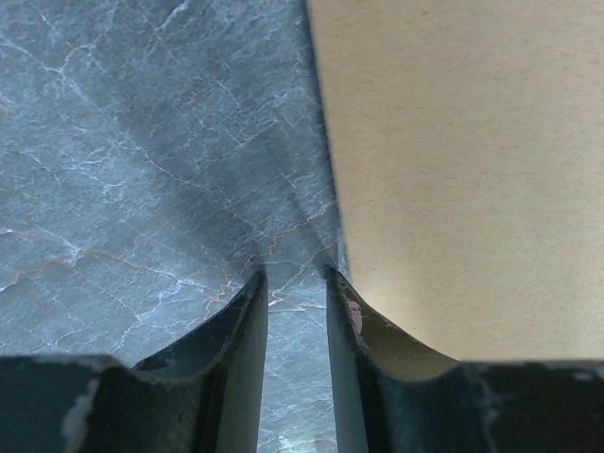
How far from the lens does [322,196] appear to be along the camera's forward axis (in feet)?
0.409

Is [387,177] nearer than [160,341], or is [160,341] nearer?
[387,177]

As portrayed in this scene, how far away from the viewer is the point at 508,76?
102 millimetres

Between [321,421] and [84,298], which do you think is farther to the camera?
[321,421]

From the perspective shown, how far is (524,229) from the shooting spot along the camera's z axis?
0.136 metres

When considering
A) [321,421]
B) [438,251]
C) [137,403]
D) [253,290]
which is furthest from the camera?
[321,421]

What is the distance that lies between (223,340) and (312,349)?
0.334ft

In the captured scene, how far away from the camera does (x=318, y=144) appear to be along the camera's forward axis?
0.371 feet

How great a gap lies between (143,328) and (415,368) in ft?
0.426

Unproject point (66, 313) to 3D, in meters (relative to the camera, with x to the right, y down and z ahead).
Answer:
(-0.091, 0.034, 0.157)

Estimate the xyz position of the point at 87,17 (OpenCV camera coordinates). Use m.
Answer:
(-0.048, -0.046, 0.090)

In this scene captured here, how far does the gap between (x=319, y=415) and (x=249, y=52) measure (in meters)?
0.192

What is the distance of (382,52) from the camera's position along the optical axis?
9.7cm

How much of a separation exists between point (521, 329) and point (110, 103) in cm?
17.5

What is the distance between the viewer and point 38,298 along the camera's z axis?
0.151 m

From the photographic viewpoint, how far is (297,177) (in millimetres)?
120

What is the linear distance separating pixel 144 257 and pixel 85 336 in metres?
0.057

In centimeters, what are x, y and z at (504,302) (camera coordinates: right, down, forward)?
(8.0, 3.0, 16.2)

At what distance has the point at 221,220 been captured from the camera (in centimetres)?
12.9

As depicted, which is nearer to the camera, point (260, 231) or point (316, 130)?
point (316, 130)

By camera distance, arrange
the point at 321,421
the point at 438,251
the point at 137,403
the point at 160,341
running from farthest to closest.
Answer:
the point at 321,421 > the point at 160,341 > the point at 438,251 > the point at 137,403

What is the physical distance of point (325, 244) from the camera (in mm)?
137

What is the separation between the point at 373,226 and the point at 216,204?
50mm
